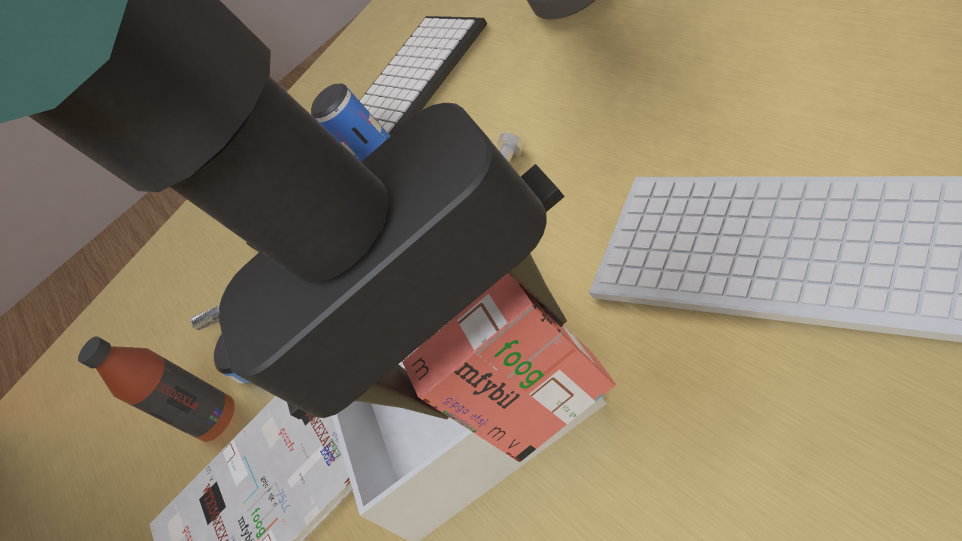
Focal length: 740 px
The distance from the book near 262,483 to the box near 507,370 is 0.516 m.
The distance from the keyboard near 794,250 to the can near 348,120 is 0.515 m.
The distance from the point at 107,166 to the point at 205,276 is 0.907 m.
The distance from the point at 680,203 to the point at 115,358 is 0.575 m.
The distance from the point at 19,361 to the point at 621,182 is 3.328 m.
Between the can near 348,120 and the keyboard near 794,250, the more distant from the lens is the can.
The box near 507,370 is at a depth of 0.311 m.
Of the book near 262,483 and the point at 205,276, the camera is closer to the book near 262,483.
